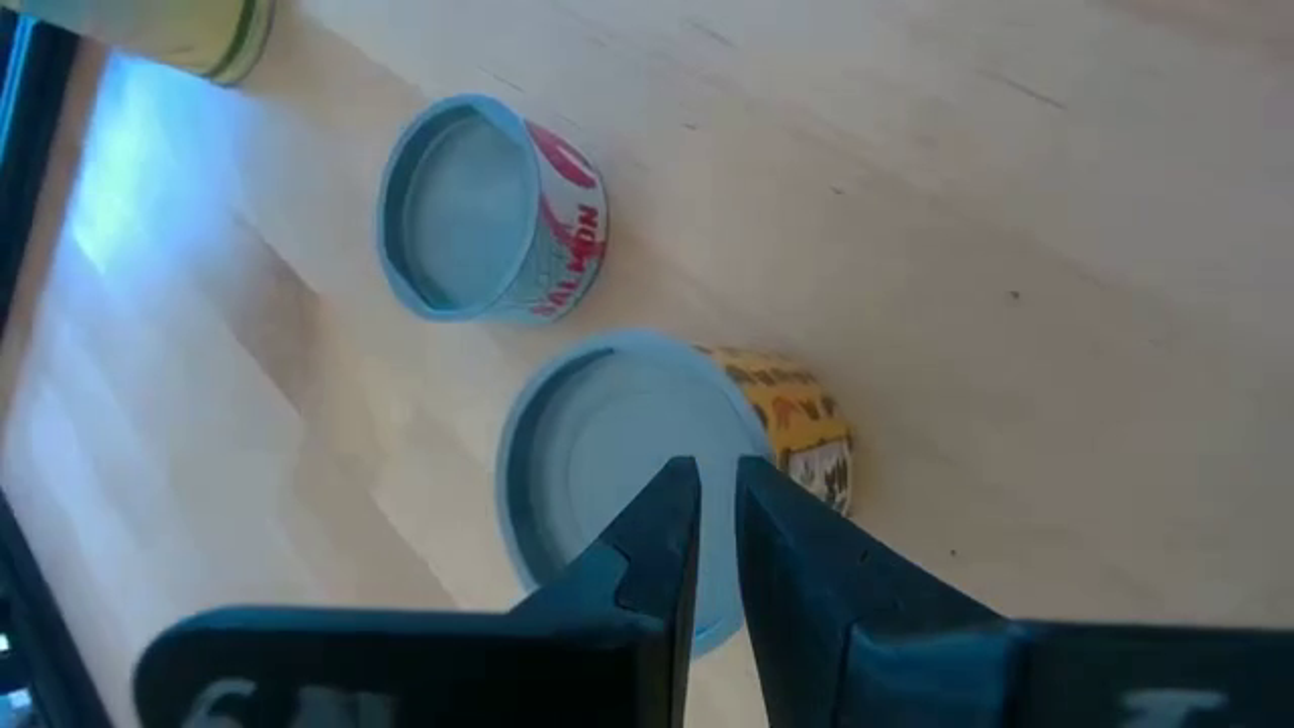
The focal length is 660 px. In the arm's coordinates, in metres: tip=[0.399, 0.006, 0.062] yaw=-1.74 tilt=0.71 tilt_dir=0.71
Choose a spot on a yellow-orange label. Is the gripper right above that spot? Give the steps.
Yellow-orange label: at (797, 411)
Going straight down, the gripper lands at: (821, 466)
Gap right in the picture ~ 0.001 m
Gap up in the picture ~ 0.013 m
Picture right, in the arm's axes = (cos(yaw), sin(yaw)) = (cos(-1.74), sin(-1.74)) = (-0.168, -0.986)
Picture up, in the arm's axes = (-sin(yaw), cos(yaw)) = (0.986, -0.168)
Move = gap right * picture right + gap up * picture up = 0.001 * (-0.168, -0.986) + 0.013 * (0.986, -0.168) = (0.013, -0.003) m
Target = tip + move = (0.399, 0.006) + (0.013, -0.003) = (0.412, 0.003) m
Distance to move = sqrt(0.013**2 + (-0.003)**2) = 0.013 m
Lined up (within 0.02 m)? 0.013 < 0.02, so yes
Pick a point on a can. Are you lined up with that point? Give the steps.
Can: at (492, 205)
Going straight down, the gripper lands at: (821, 466)
Gap right in the picture ~ -0.088 m
Gap up in the picture ~ 0.073 m
Picture right, in the arm's axes = (cos(yaw), sin(yaw)) = (cos(-1.74), sin(-1.74)) = (-0.168, -0.986)
Picture up, in the arm's axes = (-sin(yaw), cos(yaw)) = (0.986, -0.168)
Move = gap right * picture right + gap up * picture up = -0.088 * (-0.168, -0.986) + 0.073 * (0.986, -0.168) = (0.087, 0.075) m
Target = tip + move = (0.399, 0.006) + (0.087, 0.075) = (0.486, 0.081) m
Distance to move = sqrt(0.087**2 + 0.075**2) = 0.115 m
Lined up (within 0.02 m)? 0.115 >= 0.02, so no
